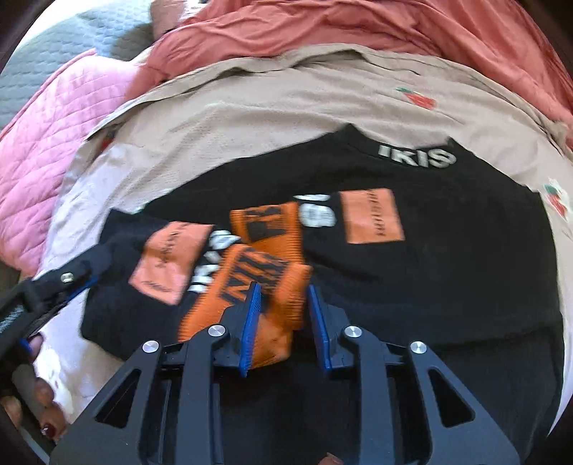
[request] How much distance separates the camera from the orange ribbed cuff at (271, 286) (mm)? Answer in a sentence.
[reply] It's 119 millimeters away.
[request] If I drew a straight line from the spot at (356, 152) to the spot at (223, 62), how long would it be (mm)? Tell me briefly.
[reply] approx 333 millimeters
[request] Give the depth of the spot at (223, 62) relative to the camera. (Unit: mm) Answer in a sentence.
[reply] It's 309 millimeters away.
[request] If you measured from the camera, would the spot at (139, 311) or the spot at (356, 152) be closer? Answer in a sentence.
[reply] That would be the spot at (139, 311).
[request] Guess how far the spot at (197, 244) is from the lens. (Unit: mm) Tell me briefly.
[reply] About 148 millimeters from the camera.
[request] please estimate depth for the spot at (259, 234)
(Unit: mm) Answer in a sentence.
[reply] It's roughly 150 millimeters from the lens.
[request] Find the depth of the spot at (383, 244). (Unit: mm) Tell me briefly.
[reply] Somewhere near 145 millimeters.
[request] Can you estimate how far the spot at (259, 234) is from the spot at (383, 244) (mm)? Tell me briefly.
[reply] Roughly 88 millimeters in a straight line.
